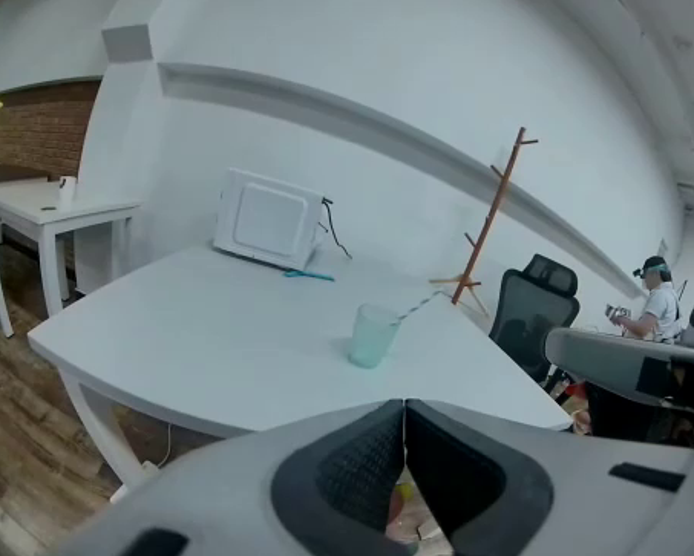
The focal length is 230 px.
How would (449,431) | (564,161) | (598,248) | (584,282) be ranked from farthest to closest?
1. (584,282)
2. (598,248)
3. (564,161)
4. (449,431)

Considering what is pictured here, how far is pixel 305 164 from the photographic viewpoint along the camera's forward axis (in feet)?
3.79

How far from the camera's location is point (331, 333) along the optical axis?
1.526ft

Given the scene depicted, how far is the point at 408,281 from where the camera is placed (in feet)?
3.55

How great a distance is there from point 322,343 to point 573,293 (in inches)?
54.04

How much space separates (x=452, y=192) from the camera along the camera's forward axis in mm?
1203

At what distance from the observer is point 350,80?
916 millimetres

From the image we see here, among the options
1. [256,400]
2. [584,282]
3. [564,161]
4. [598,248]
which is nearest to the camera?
[256,400]

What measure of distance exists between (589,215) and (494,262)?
3.002 feet

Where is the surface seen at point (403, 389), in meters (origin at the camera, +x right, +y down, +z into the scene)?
(0.088, 0.186, 0.349)

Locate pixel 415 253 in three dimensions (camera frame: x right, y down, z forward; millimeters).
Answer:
(396, -147, 1296)

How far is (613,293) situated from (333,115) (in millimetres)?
3062

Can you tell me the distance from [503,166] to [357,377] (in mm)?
1342

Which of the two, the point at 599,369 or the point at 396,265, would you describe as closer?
the point at 599,369

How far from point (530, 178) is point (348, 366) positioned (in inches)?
58.31

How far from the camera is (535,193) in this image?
1.08 m

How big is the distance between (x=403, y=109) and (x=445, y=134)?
0.24m

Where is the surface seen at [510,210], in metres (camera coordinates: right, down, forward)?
(1.037, -0.459, 1.224)

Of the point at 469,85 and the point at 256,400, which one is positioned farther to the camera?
the point at 469,85

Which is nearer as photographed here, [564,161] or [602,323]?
[564,161]

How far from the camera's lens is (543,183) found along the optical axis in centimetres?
105.4

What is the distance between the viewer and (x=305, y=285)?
664mm

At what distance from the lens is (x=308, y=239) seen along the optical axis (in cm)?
69.8
